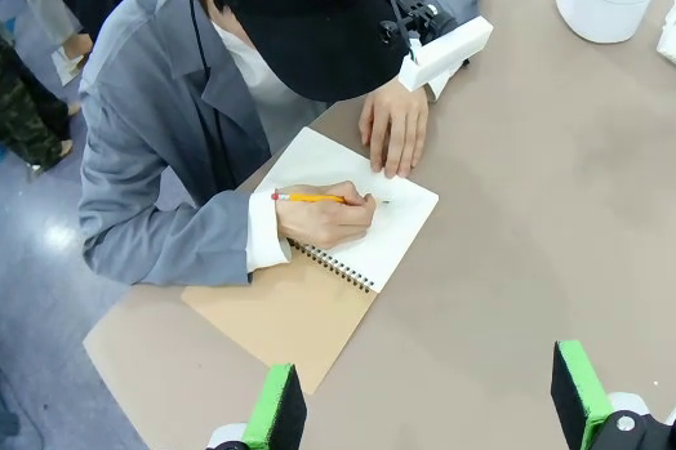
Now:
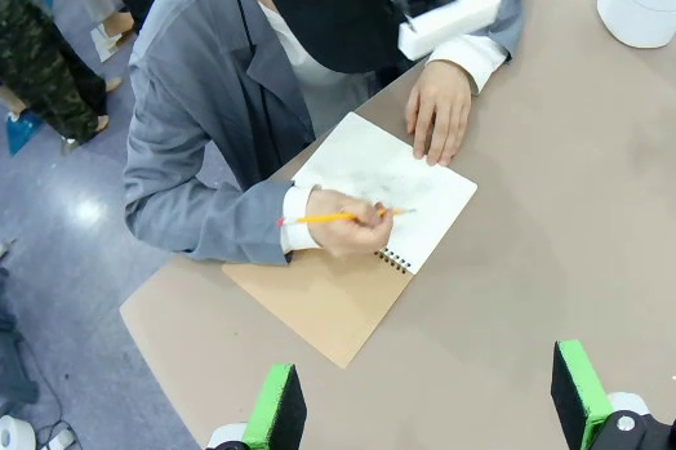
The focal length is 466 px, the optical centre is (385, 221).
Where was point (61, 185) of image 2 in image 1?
[28, 211]
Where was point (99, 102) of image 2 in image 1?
[63, 126]
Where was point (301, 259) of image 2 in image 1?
[263, 278]
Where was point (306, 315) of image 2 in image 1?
[270, 340]
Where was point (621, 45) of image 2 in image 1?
[583, 42]
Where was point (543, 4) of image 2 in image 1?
[501, 4]
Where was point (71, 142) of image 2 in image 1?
[36, 168]
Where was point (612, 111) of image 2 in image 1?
[576, 110]
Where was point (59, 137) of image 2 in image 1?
[25, 164]
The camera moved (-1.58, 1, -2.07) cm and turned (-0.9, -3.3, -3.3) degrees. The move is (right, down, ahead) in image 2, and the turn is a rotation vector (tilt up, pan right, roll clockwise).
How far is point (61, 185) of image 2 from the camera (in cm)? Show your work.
In image 1: (28, 211)
Lens distortion: too large to triangulate
Depth: about 171.8 cm
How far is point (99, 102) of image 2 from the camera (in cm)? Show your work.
In image 1: (63, 126)
Lens distortion: too large to triangulate
Depth: about 178.8 cm
